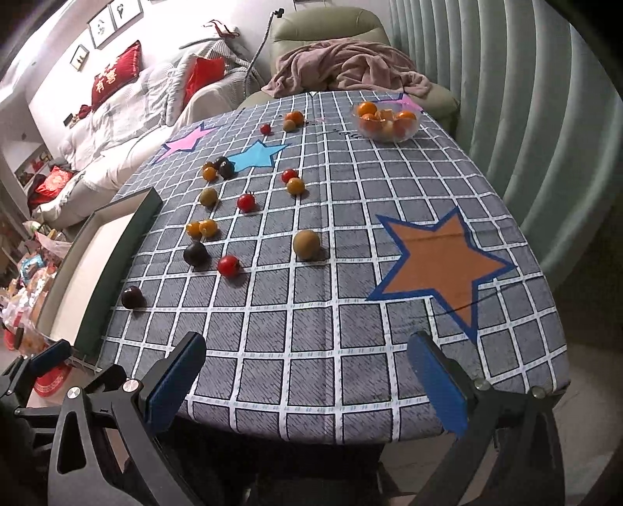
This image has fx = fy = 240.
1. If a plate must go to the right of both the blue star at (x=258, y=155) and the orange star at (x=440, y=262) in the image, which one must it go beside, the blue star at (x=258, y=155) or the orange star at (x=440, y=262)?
the orange star
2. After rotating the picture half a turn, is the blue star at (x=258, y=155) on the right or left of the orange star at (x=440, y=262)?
right
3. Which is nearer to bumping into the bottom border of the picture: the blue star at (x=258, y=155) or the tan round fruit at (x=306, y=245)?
the tan round fruit
